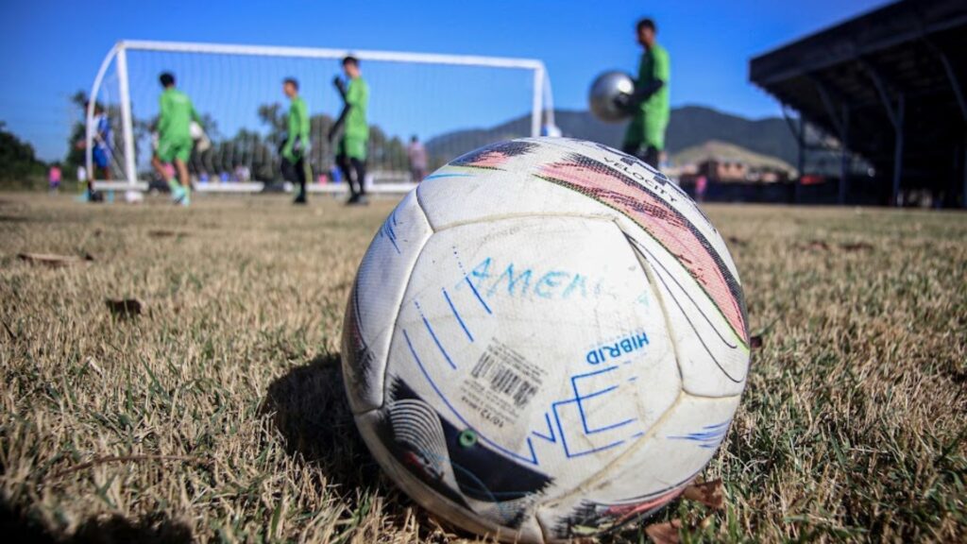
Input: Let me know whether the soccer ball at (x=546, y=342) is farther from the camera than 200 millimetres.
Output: yes
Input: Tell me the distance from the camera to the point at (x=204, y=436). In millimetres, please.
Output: 395
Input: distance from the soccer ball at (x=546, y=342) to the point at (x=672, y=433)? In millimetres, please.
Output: 86
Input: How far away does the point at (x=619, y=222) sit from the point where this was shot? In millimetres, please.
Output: 365
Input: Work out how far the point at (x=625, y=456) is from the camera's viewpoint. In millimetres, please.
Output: 349
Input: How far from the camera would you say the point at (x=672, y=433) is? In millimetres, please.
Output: 354
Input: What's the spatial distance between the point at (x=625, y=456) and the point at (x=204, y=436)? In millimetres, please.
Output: 247
